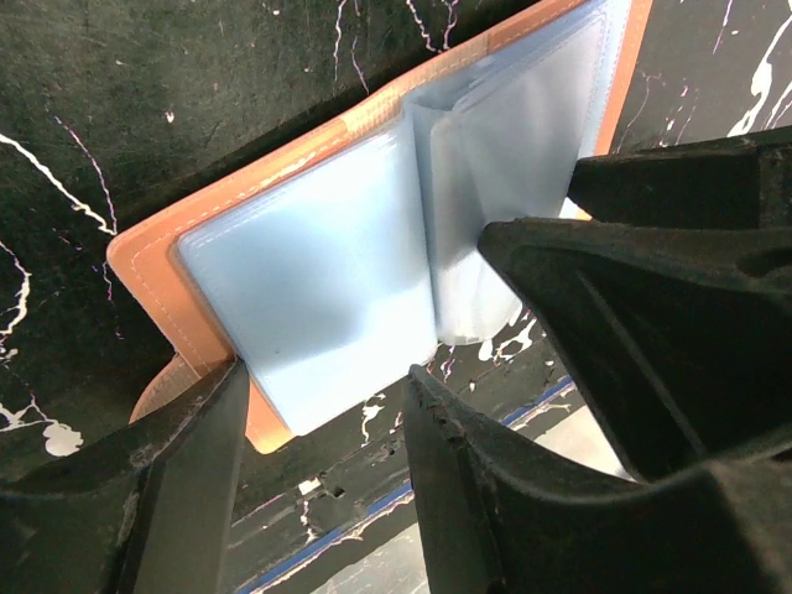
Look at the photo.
the wallet at (311, 271) fingertip range: 2.8 centimeters
